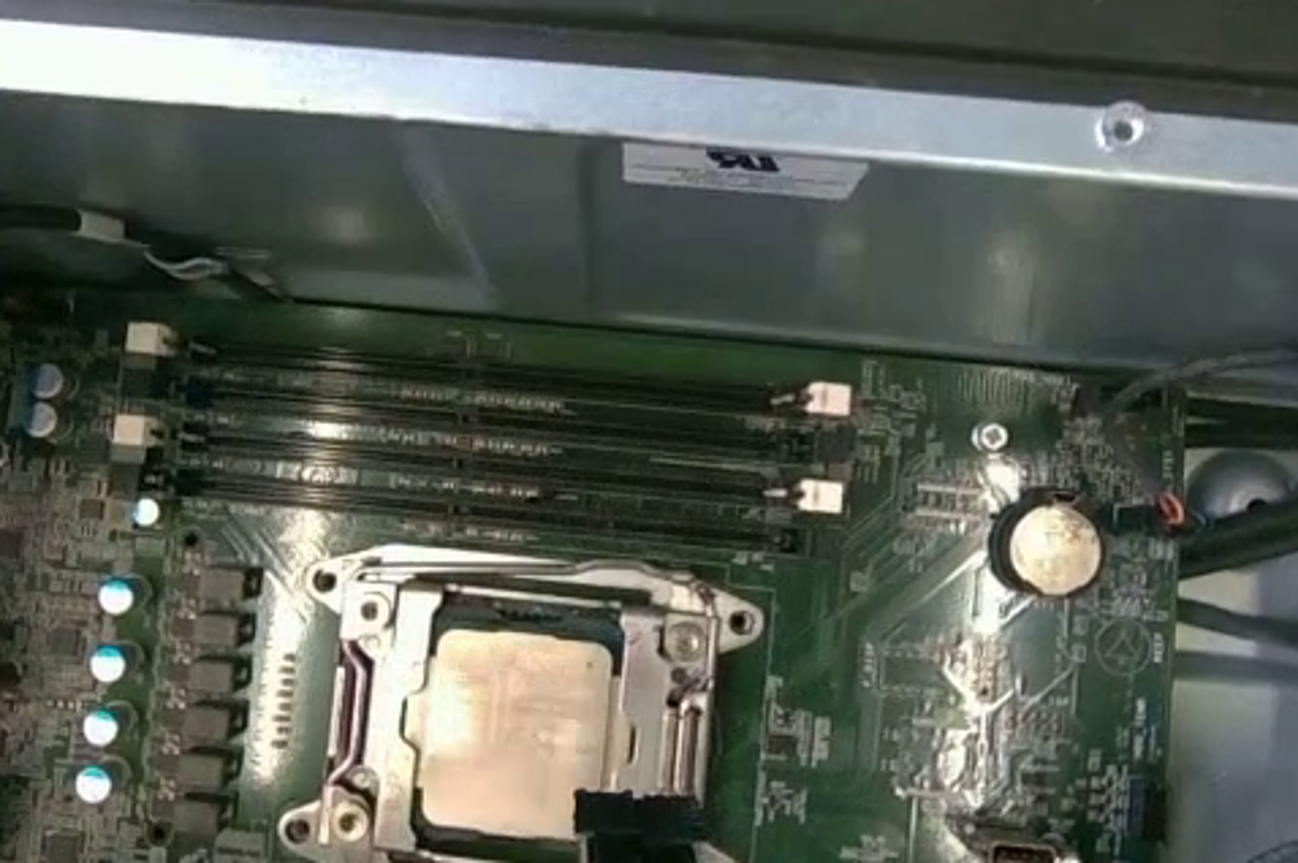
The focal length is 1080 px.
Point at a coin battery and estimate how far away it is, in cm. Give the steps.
Position in the image: (1044, 552)
Edge pixels: (1004, 507), (1085, 588)
Size in pixels = sqrt((1085 - 1004)**2 + (588 - 507)**2) = 115 px
Actual size ~ 2.4 cm
Depth = focal length * actual size / size in pixels = 1080 * 2.4 / 115 = 22.5 cm
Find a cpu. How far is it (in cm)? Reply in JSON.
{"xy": [511, 723], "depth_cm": 23.5}
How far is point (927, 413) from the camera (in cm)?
24.5
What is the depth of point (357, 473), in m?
0.247
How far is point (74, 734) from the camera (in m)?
0.246
